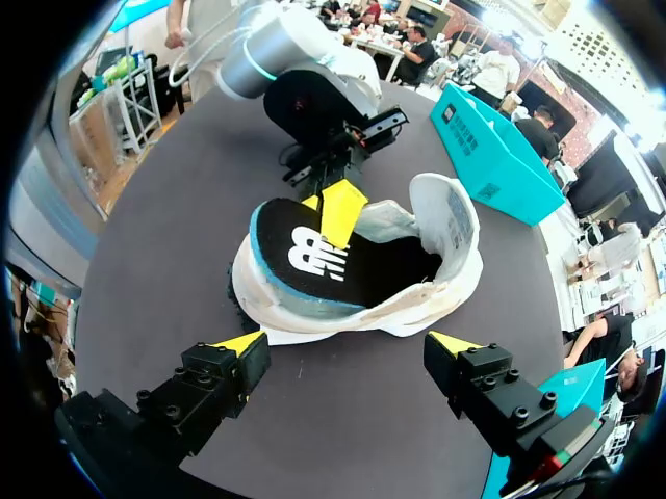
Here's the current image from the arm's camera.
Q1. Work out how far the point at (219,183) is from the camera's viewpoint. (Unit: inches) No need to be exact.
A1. Estimated at 10 inches.

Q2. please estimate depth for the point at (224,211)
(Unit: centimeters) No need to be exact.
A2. 24 centimeters.

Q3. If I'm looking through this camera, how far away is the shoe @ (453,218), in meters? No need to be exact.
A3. Its depth is about 0.13 meters.

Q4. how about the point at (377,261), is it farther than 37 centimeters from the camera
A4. no

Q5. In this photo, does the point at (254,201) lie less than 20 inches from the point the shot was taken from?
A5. yes

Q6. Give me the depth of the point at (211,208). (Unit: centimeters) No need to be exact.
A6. The camera is 24 centimeters from the point at (211,208).

